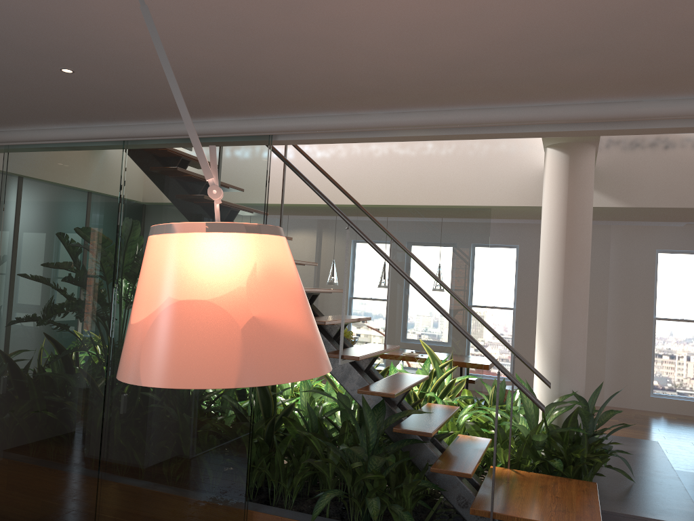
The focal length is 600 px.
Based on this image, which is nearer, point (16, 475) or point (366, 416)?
point (366, 416)

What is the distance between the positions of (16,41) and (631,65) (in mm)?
2153

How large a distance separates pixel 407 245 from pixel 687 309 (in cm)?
557

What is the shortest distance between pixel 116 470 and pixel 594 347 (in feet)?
24.4

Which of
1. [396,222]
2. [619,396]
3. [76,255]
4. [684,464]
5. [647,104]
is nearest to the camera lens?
[647,104]

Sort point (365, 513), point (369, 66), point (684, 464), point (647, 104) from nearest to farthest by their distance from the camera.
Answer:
point (369, 66), point (647, 104), point (365, 513), point (684, 464)

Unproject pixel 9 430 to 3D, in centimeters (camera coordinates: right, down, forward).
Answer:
(-199, 100, 355)

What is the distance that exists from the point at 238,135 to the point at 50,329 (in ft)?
5.28

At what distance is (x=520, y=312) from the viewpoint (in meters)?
9.36

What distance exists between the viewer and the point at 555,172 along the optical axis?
4011 mm

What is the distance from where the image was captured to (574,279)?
3.92 metres

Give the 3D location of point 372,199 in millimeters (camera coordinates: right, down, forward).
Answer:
(224, -535, 5304)

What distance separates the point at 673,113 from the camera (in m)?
2.33

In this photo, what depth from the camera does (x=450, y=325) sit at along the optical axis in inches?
203

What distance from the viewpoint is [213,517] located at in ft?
9.97

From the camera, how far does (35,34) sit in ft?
6.84

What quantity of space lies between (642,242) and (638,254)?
18 cm

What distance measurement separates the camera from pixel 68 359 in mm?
3425

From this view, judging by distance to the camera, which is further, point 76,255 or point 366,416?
point 76,255

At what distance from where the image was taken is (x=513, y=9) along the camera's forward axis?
169 centimetres

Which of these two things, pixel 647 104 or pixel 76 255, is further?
pixel 76 255

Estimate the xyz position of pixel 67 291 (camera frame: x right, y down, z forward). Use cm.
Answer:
(-161, 18, 346)

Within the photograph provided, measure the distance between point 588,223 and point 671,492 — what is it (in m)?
1.77
